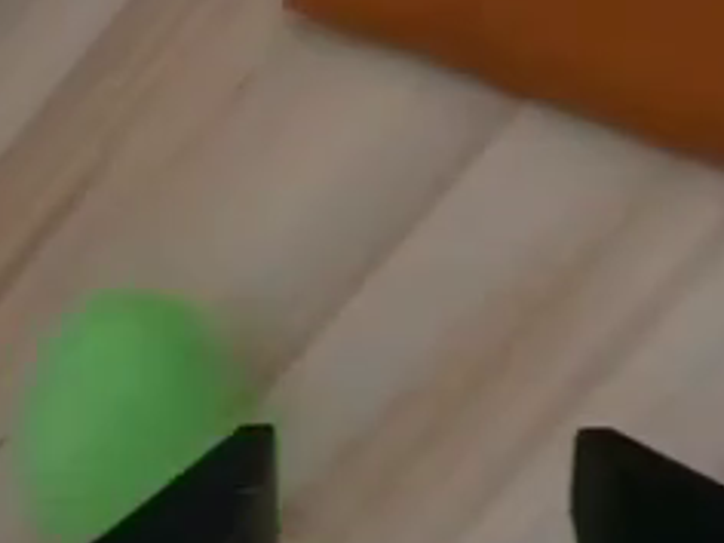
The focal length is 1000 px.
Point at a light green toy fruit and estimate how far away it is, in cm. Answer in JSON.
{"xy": [136, 394], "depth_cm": 24.7}
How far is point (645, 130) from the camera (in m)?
0.23
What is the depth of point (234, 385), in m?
0.25
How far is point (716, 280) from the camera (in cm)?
23.1
